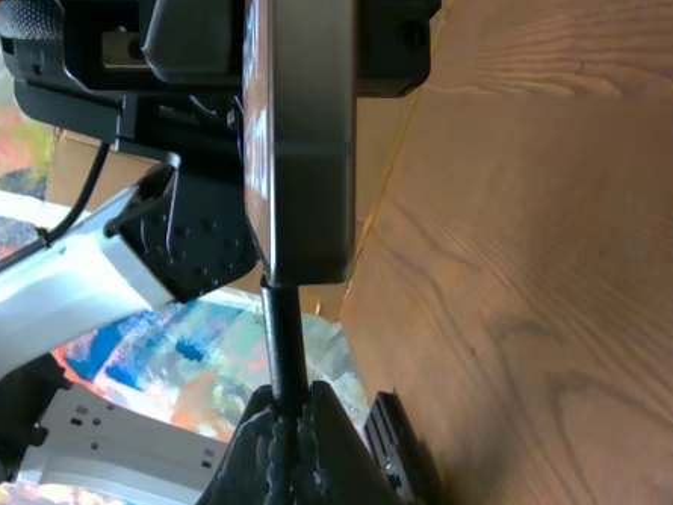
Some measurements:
point <369, 340> distance from lens ... 78.3 centimetres
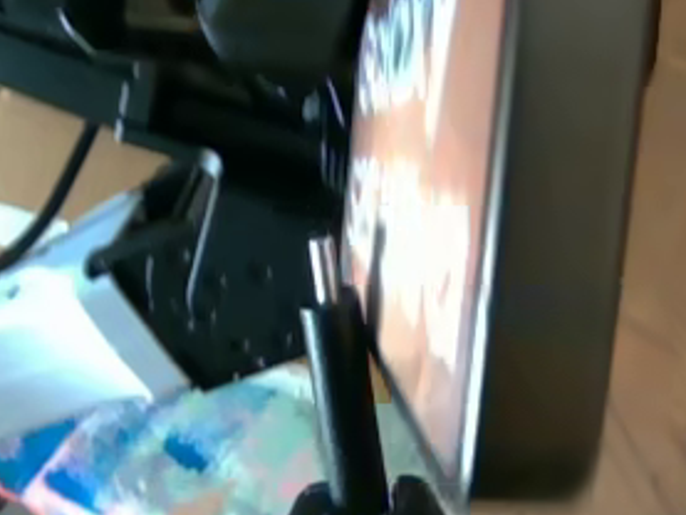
point <184, 268> distance from lens ... 24.4 centimetres
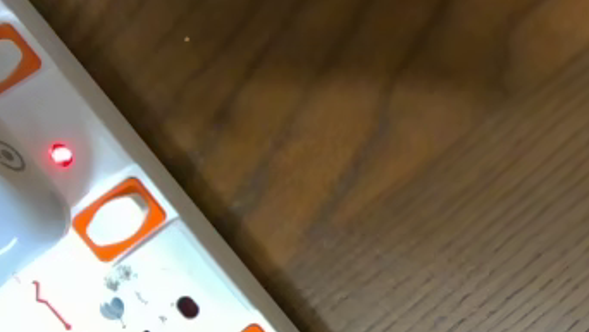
point <37, 117> distance from lens ... 16.4 centimetres
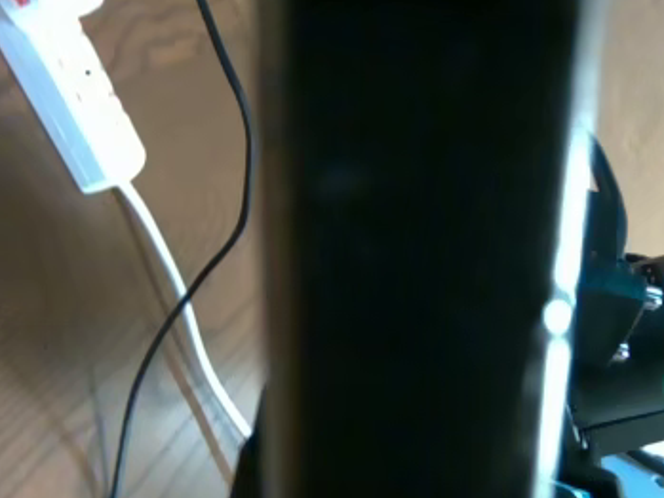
point <193, 29> distance from lens ... 64.4 centimetres
